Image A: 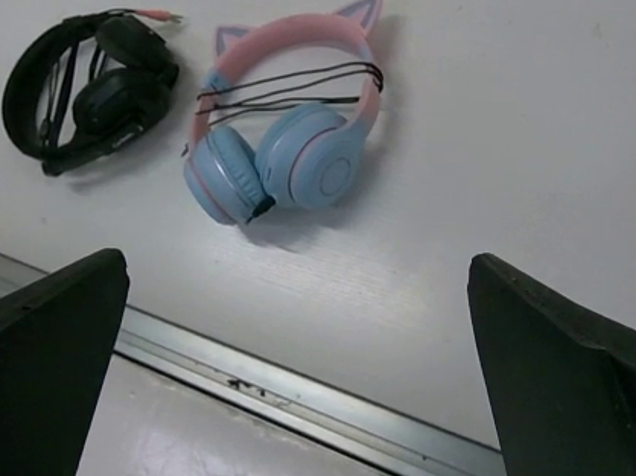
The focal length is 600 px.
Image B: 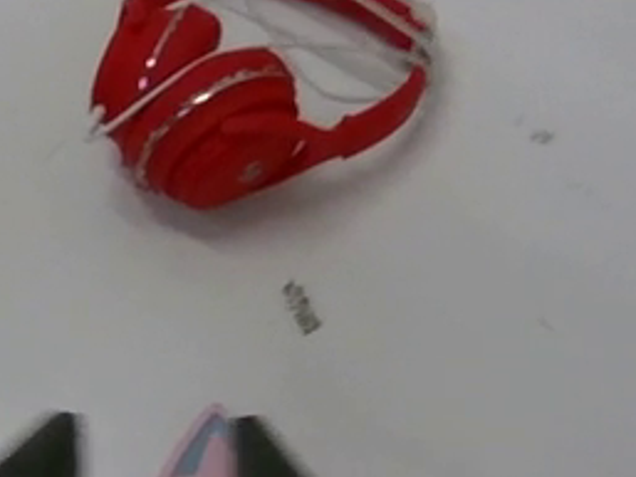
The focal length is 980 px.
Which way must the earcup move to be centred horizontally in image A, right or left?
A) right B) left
A
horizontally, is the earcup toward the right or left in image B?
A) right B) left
B
